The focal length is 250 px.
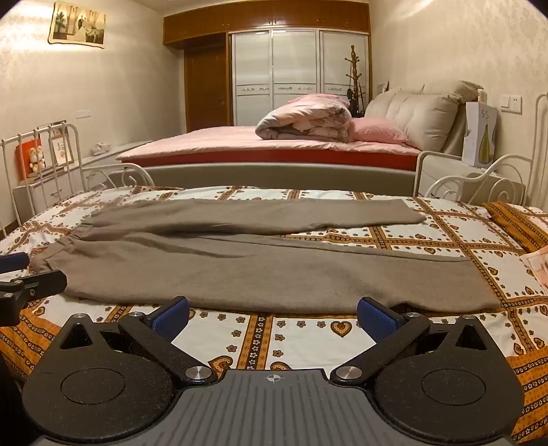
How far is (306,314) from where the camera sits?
1.083 feet

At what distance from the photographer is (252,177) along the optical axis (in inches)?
53.05

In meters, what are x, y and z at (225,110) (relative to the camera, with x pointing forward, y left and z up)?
(3.786, 0.836, 2.094)

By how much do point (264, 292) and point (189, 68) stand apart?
4702 millimetres

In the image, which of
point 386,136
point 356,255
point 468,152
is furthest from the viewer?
point 386,136

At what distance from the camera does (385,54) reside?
2.355 m

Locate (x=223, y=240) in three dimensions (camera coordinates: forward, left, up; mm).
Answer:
(460, 96, -3)

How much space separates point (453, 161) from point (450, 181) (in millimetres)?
434

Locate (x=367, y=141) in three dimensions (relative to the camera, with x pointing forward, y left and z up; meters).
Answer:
(1.377, -0.545, 0.573)

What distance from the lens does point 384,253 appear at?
428 mm

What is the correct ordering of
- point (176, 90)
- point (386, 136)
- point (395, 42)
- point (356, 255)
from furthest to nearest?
point (176, 90), point (395, 42), point (386, 136), point (356, 255)

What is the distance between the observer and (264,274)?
0.384m

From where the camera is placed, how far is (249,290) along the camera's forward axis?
35.5 centimetres

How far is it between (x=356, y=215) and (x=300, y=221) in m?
0.155

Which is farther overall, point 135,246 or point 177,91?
point 177,91

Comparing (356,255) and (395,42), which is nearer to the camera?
(356,255)

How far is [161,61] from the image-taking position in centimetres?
315.3

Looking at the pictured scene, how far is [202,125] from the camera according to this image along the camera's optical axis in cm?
399.1

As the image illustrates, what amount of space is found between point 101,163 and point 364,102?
11.605ft

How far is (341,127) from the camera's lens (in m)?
1.364

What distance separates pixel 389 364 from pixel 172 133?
454.8 cm

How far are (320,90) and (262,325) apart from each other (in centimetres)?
382.6

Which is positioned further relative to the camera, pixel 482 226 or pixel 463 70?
pixel 463 70
